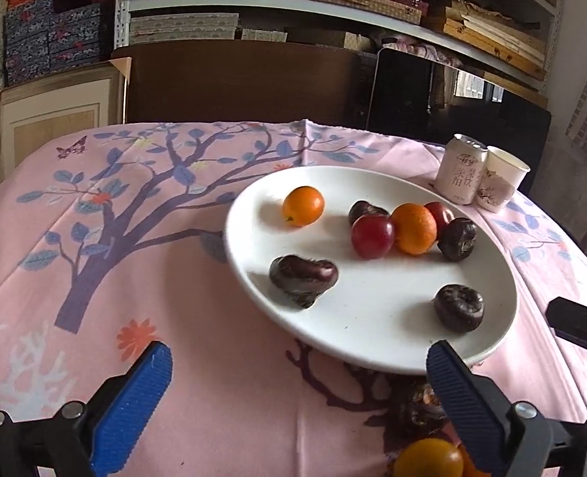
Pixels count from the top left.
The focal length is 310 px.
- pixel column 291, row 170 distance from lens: 32 centimeters
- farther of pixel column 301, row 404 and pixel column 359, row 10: pixel column 359, row 10
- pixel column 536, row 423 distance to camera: 5 centimeters
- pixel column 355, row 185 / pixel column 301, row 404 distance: 25 centimeters
